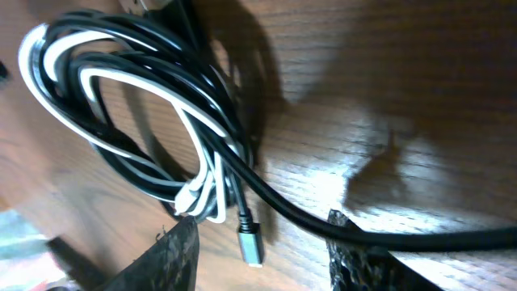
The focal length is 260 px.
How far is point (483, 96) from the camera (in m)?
0.065
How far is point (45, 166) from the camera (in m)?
0.327
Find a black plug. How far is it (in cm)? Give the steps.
Position in the image: (250, 235)
Edge pixels: (239, 241), (261, 236)
Size in the image = sqrt((261 - 239)^2 + (241 - 236)^2) = 23 px
Real size ≈ 1.2 cm
Distance from the camera = focal length * real size / size in the image = 260 * 1.2 / 23 = 13.6 cm
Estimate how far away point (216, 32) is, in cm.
10.2
